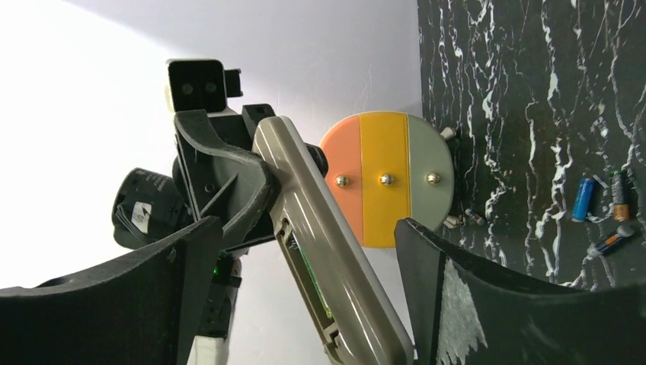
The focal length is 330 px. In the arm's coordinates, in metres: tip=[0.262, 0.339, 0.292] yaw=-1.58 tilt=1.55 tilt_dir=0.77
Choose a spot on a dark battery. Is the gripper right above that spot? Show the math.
Dark battery: at (620, 203)
Where the gripper would land: (306, 224)
Gap right in the image ≈ -0.117 m (measured parallel to the ground, though from here the point appears right of the landing spot)
Gap up in the image ≈ -0.009 m (measured parallel to the ground, though from here the point appears above the landing spot)
Image right, in the arm's axes = (cos(yaw), sin(yaw)) = (cos(-1.58), sin(-1.58)) = (-0.009, -1.000)
Image up, in the arm's axes = (-sin(yaw), cos(yaw)) = (1.000, -0.009)
Move = gap right · image right + gap up · image up = -0.117 · (-0.009, -1.000) + (-0.009) · (1.000, -0.009) = (-0.008, 0.117) m
New position = tip + move = (0.262, 0.339) + (-0.008, 0.117) = (0.254, 0.456) m
Length of the move = √((-0.008)² + 0.117²) = 0.117 m
Lined up (within 0.02 m)? 0.117 ≥ 0.02, so no
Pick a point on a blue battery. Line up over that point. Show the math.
Blue battery: at (586, 185)
Where the gripper would land: (306, 224)
Gap right in the image ≈ -0.152 m (measured parallel to the ground, though from here the point appears right of the landing spot)
Gap up in the image ≈ 0.003 m
Image right, in the arm's axes = (cos(yaw), sin(yaw)) = (cos(-1.58), sin(-1.58)) = (-0.009, -1.000)
Image up, in the arm's axes = (-sin(yaw), cos(yaw)) = (1.000, -0.009)
Move = gap right · image right + gap up · image up = -0.152 · (-0.009, -1.000) + 0.003 · (1.000, -0.009) = (0.004, 0.152) m
New position = tip + move = (0.262, 0.339) + (0.004, 0.152) = (0.266, 0.491) m
Length of the move = √(0.004² + 0.152²) = 0.152 m
Lined up before moving (within 0.02 m)? 0.152 ≥ 0.02, so no
